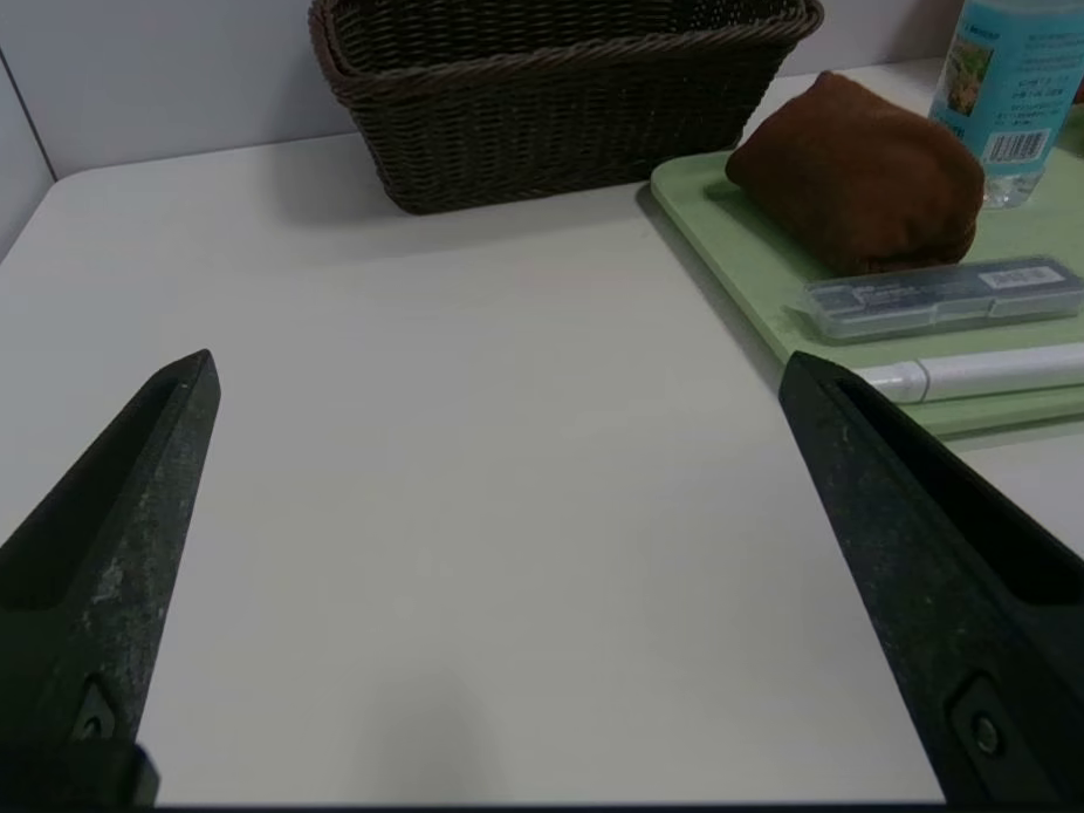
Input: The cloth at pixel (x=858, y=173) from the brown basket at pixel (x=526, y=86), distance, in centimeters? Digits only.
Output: 17.7
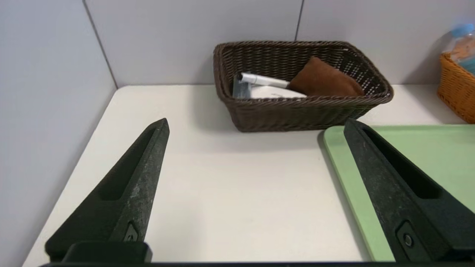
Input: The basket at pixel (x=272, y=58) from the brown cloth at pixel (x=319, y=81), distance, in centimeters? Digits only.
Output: 11.0
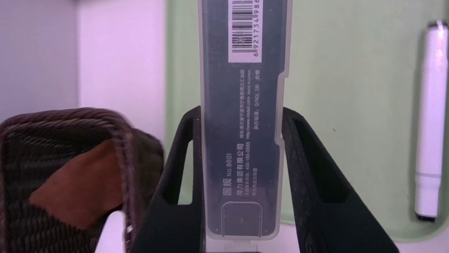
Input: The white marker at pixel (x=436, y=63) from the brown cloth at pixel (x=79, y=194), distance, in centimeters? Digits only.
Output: 34.6
